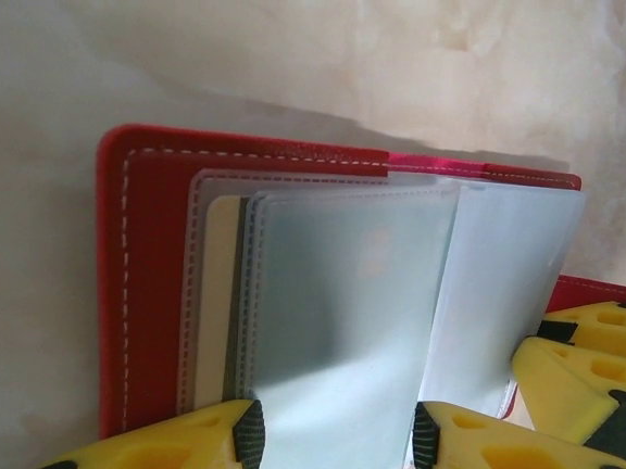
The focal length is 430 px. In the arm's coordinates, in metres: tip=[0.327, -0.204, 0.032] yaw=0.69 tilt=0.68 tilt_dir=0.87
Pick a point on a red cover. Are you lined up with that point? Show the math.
Red cover: at (148, 165)
Spot straight below the gripper: (312, 399)
Error right in the image ≈ -0.029 m
Error up in the image ≈ 0.056 m
Image right, in the arm's axes = (cos(yaw), sin(yaw)) = (cos(0.69), sin(0.69)) = (0.771, 0.637)
Image up, in the arm's axes = (-sin(yaw), cos(yaw)) = (-0.637, 0.771)
Move = error right × image right + error up × image up = -0.029 × (0.771, 0.637) + 0.056 × (-0.637, 0.771) = (-0.058, 0.025) m
New position = tip + move = (0.327, -0.204) + (-0.058, 0.025) = (0.269, -0.179) m
Distance to move = √((-0.058)² + 0.025²) = 0.063 m
Lined up (within 0.02 m)? 0.063 ≥ 0.02, so no
